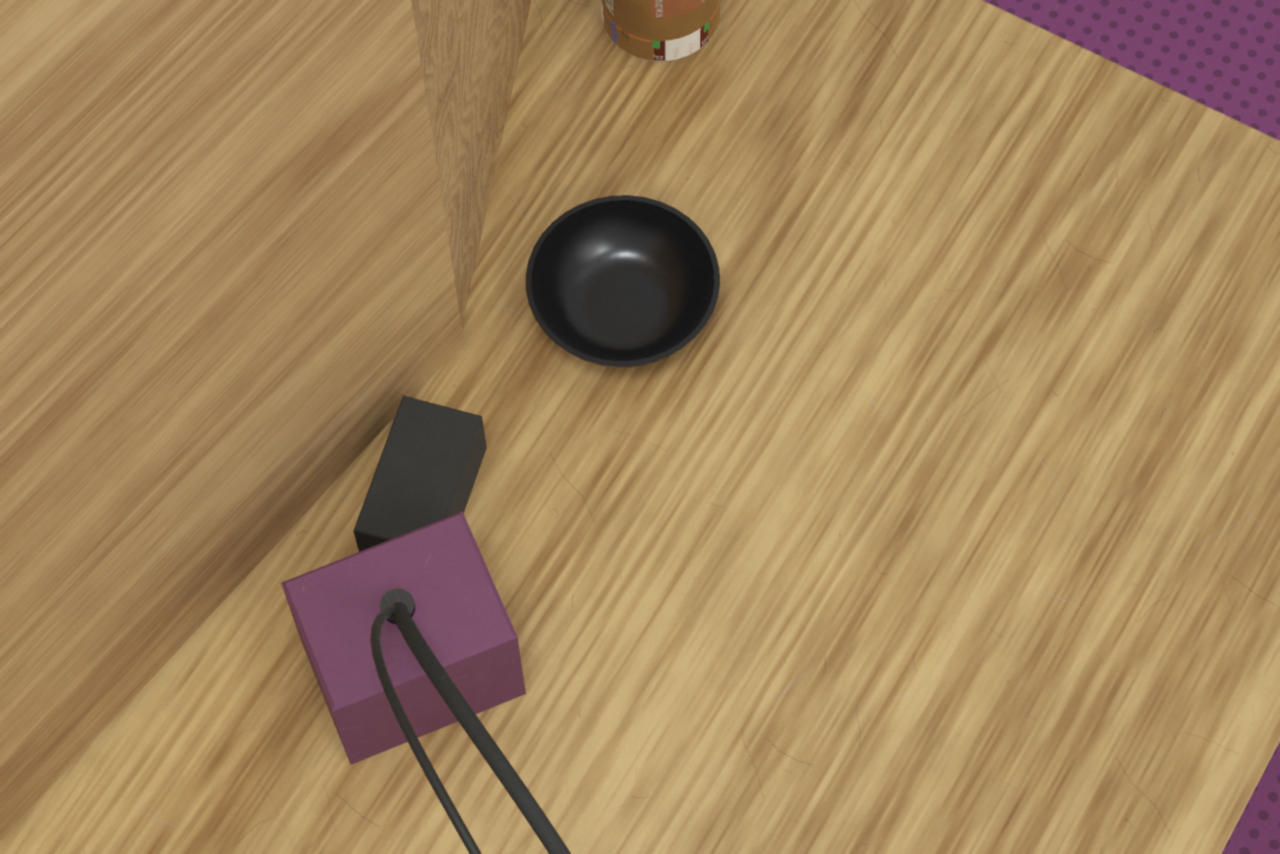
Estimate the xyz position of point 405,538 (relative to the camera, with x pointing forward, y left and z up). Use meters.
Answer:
(1.304, 0.111, -0.053)

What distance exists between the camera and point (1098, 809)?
1325 millimetres

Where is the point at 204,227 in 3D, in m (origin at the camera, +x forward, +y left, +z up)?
(1.122, 0.178, 0.082)

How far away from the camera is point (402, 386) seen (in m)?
1.402

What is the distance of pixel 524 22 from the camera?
59.70 inches

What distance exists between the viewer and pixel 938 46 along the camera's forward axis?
1.515m

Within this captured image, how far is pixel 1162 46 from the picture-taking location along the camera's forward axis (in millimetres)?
2507

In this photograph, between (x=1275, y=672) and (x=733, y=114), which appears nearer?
(x=1275, y=672)

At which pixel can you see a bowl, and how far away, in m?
[622, 281], 1.449 m

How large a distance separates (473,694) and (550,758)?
52 millimetres

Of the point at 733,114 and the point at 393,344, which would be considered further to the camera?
the point at 733,114

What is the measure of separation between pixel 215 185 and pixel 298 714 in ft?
1.119

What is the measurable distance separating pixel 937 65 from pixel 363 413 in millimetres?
381

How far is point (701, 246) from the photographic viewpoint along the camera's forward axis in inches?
56.37

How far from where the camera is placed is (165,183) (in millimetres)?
1074

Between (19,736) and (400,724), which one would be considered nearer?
(400,724)

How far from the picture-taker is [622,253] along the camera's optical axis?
1455 mm

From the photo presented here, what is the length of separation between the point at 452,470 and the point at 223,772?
0.608 ft
